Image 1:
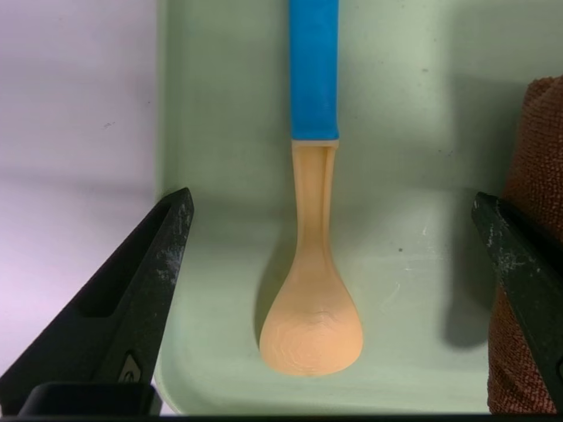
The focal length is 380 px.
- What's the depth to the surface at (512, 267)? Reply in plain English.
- From the viewpoint of this photo, the surface at (512, 267) is 9.7 centimetres away.
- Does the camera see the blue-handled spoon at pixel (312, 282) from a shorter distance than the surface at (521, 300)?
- no
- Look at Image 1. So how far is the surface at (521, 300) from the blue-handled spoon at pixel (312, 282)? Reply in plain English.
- Measured point to point, the surface at (521, 300) and the blue-handled spoon at pixel (312, 282) are 6.7 centimetres apart.
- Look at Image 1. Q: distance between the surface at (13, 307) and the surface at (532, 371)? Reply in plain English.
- The real-world distance between the surface at (13, 307) and the surface at (532, 371) is approximately 19.1 centimetres.
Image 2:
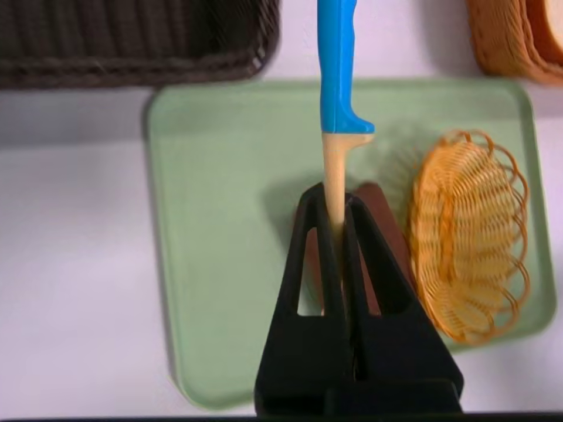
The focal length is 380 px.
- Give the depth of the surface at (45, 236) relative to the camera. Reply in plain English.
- The camera sees the surface at (45, 236) at a depth of 30.2 centimetres.
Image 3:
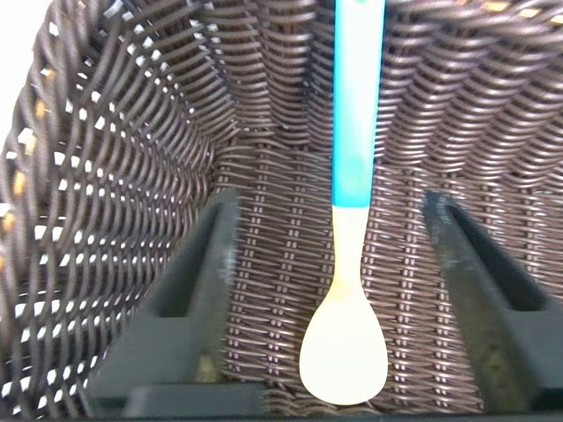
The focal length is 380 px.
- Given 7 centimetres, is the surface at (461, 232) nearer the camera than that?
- no
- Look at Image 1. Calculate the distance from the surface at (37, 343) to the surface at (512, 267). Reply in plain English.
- distance from the surface at (37, 343) to the surface at (512, 267) is roughly 10.9 centimetres
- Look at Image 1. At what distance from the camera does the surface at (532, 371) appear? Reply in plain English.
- The surface at (532, 371) sits 11.5 centimetres from the camera.
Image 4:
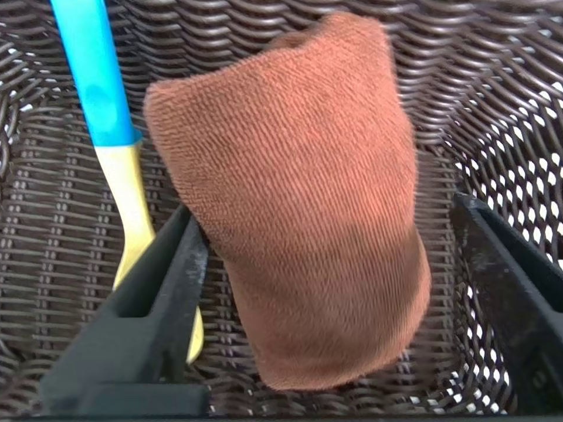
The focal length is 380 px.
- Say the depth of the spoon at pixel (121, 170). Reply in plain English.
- In camera coordinates, the spoon at pixel (121, 170) has a depth of 14.3 centimetres.
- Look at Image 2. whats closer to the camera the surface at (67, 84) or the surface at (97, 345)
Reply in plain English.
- Of the surface at (67, 84) and the surface at (97, 345), the lower depth value goes to the surface at (67, 84).
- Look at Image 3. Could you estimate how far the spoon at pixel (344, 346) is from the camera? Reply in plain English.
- Looking through the camera, the spoon at pixel (344, 346) is about 17.7 centimetres away.
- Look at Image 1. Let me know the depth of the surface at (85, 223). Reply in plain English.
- Looking through the camera, the surface at (85, 223) is about 14.3 centimetres away.
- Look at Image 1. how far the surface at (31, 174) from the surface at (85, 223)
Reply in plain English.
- A string stretched from the surface at (31, 174) to the surface at (85, 223) would measure 2.4 centimetres.
